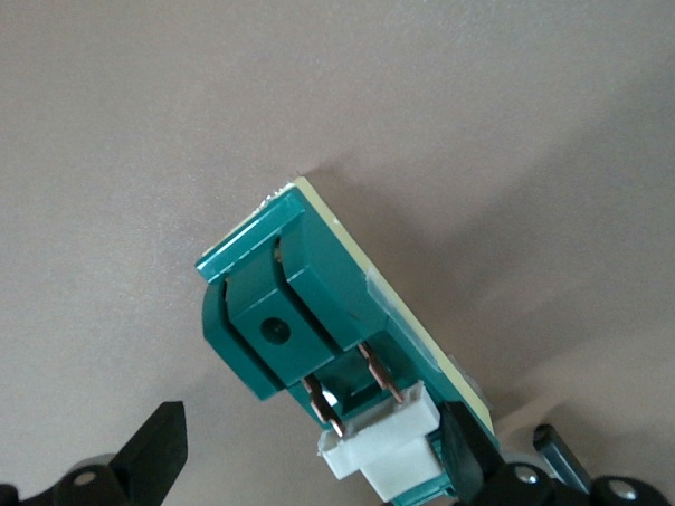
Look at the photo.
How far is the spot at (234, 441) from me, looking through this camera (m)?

0.195 m

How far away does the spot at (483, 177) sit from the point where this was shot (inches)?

5.7 in

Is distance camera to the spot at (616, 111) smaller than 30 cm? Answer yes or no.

yes

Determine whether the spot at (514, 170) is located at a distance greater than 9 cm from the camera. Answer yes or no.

yes

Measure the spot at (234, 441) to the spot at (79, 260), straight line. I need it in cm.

10.3 cm

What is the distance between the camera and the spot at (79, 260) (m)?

0.177 m

